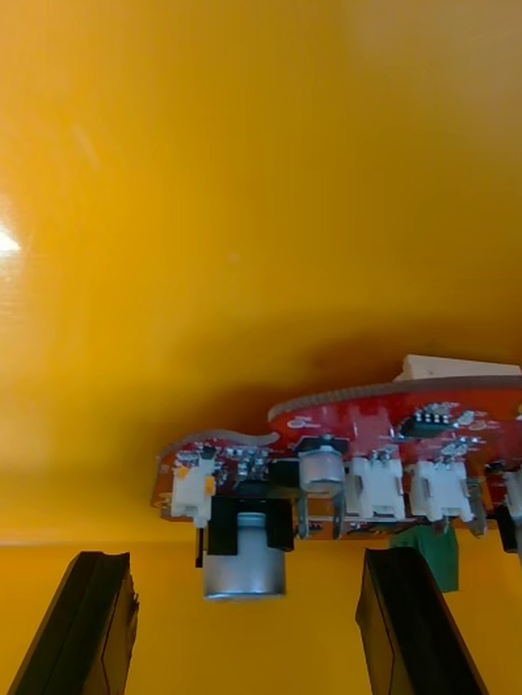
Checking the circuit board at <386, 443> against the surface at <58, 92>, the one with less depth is the surface at <58, 92>.
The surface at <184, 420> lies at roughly 9.2 cm from the camera.
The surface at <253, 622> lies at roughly 13.2 cm from the camera.
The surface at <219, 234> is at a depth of 6.2 cm.
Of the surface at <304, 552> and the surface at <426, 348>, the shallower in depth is the surface at <426, 348>.
